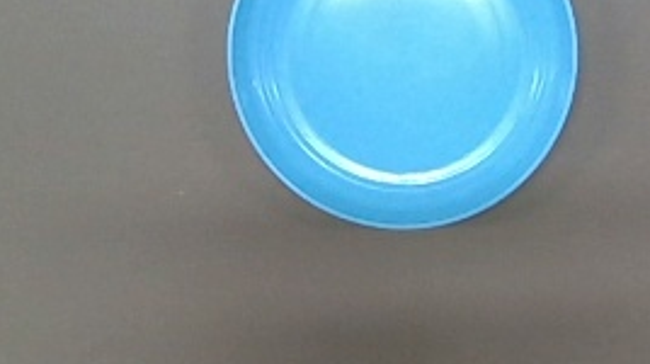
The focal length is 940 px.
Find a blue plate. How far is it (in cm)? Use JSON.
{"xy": [403, 47], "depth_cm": 54.7}
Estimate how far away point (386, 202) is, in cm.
55.5
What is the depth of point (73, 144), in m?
0.57
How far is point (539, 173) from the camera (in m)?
0.56
